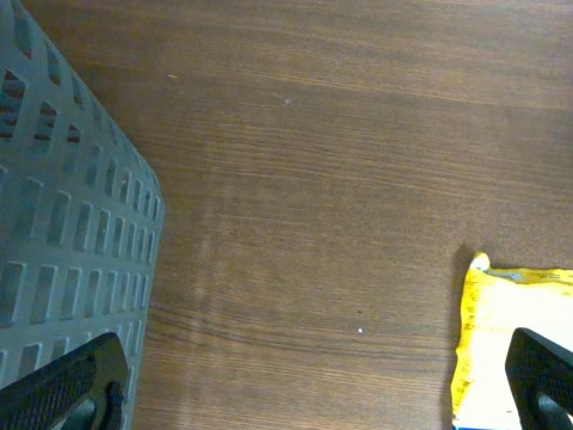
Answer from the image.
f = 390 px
With the yellow packet @ 534,299 as reference, answer right or left: where is the grey crate @ 50,219 in the image?
left
Looking at the yellow packet @ 534,299, would the grey crate @ 50,219 have to come closer to the camera or go farther from it to end up there?
farther
To bring the yellow packet @ 534,299 over to the grey crate @ 50,219, does the robot need to move it down or up in the image?
up
